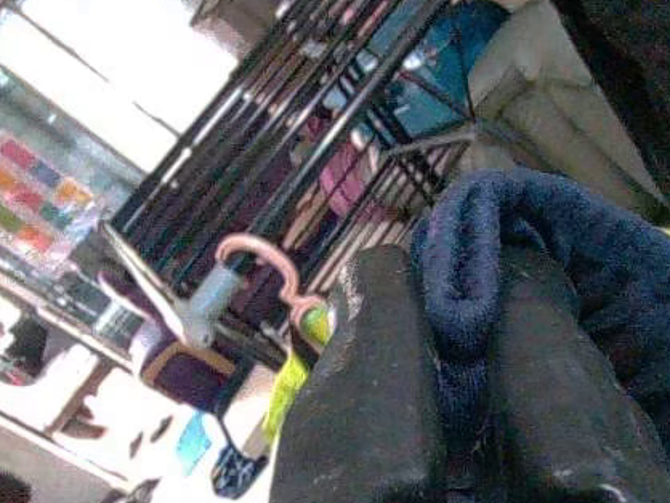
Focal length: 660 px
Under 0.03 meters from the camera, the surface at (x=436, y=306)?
No.
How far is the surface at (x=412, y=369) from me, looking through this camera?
The camera's distance to the surface at (x=412, y=369) comes out to 0.060 meters.
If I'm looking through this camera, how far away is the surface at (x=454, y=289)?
Relative to the camera, the surface at (x=454, y=289) sits at a depth of 0.071 meters.
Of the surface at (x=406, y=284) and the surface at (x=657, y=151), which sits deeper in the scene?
Of the surface at (x=406, y=284) and the surface at (x=657, y=151), the camera is farther from the surface at (x=657, y=151).
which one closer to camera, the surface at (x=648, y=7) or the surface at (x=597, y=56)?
Weighing the surface at (x=648, y=7) against the surface at (x=597, y=56) for camera distance, the nearer is the surface at (x=648, y=7).
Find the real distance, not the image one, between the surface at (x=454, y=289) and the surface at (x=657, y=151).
The estimated distance from the surface at (x=657, y=151) to the surface at (x=454, y=289) is 0.642 meters.
